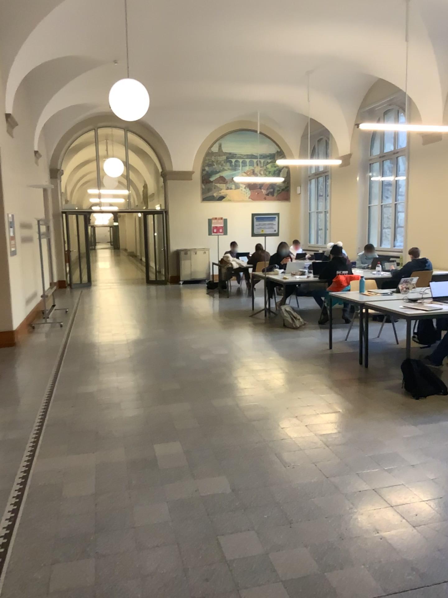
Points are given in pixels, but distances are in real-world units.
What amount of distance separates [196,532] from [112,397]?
2.24 m

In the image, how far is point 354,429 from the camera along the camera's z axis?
3789mm

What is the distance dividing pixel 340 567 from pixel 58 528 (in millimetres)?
1439

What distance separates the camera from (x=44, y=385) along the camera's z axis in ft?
16.0

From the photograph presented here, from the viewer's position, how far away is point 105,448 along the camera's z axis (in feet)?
11.6

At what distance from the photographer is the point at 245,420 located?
401 cm

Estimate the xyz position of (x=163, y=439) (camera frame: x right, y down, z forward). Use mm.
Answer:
(-442, 1084, 3684)

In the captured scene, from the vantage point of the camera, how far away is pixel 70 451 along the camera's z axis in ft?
11.5

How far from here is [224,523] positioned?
2.61m

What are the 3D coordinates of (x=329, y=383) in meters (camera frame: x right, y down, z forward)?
(1.04, 0.89, 4.89)

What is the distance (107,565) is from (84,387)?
2.66m

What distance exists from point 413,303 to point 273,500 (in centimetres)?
275

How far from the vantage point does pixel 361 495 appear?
113 inches

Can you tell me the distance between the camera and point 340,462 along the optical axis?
327cm

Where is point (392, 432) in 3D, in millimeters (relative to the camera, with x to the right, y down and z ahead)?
(1267, 1047, 3734)

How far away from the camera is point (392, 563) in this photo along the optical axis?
2.30 metres
